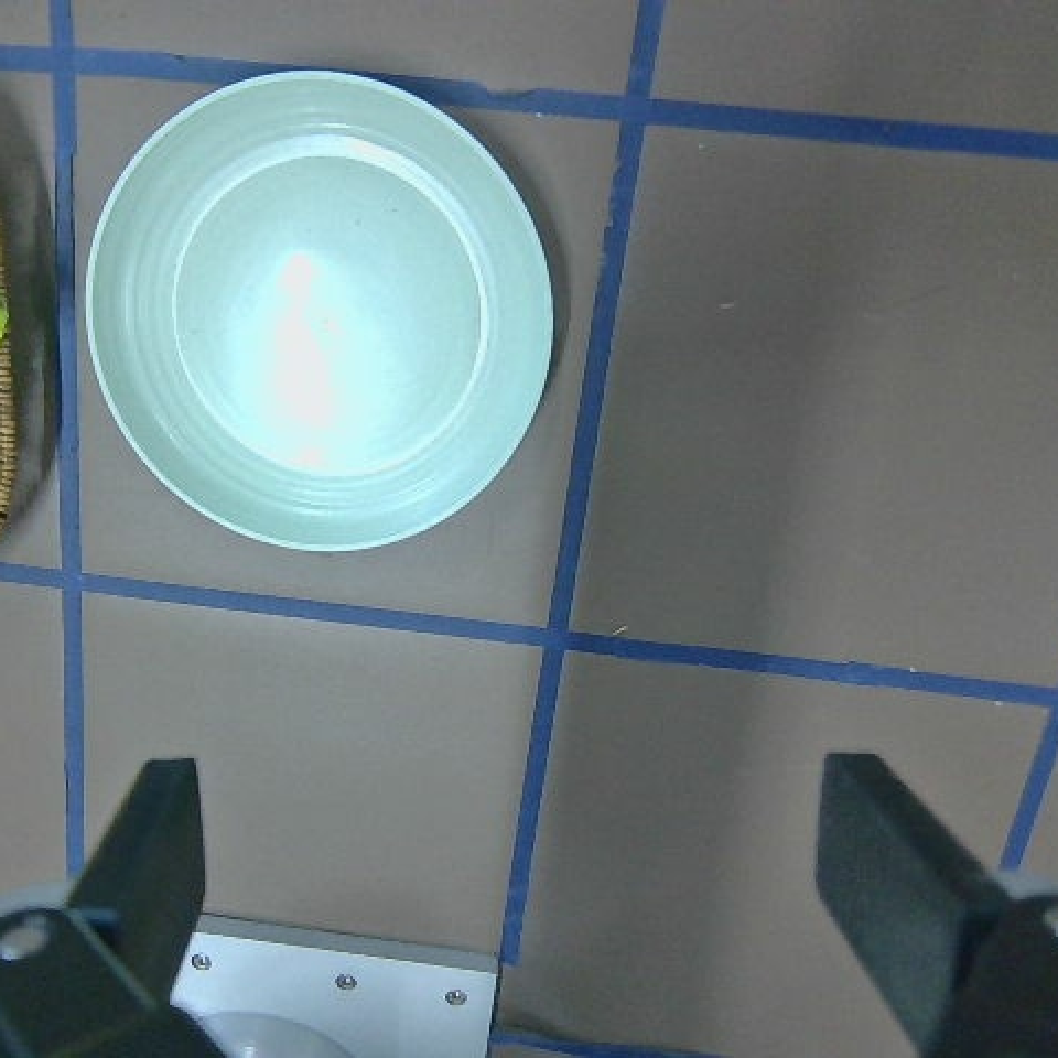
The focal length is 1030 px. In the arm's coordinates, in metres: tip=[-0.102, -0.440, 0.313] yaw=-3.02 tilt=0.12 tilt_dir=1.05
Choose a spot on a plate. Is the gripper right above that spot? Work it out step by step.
Plate: at (320, 298)
Spot straight below the gripper: (524, 414)
Gap right in the image ~ -0.088 m
Gap up in the image ~ 0.046 m
Image right, in the arm's axes = (cos(yaw), sin(yaw)) = (cos(-3.02), sin(-3.02)) = (-0.993, -0.121)
Image up, in the arm's axes = (-sin(yaw), cos(yaw)) = (0.121, -0.993)
Move = gap right * image right + gap up * image up = -0.088 * (-0.993, -0.121) + 0.046 * (0.121, -0.993) = (0.093, -0.035) m
Goal = tip + move = (-0.102, -0.440) + (0.093, -0.035) = (-0.009, -0.475) m
Distance to move = sqrt(0.093**2 + (-0.035)**2) = 0.099 m
Lined up (within 0.02 m)? 0.099 >= 0.02, so no
